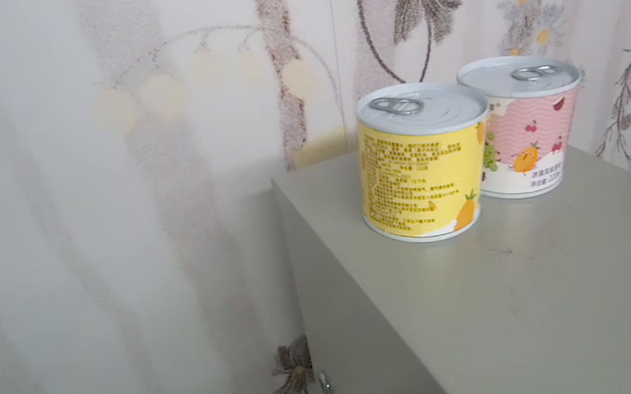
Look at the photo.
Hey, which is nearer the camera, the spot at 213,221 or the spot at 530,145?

the spot at 530,145

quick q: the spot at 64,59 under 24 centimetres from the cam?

no

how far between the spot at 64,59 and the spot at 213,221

16.5 centimetres

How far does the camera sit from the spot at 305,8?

43.9 centimetres

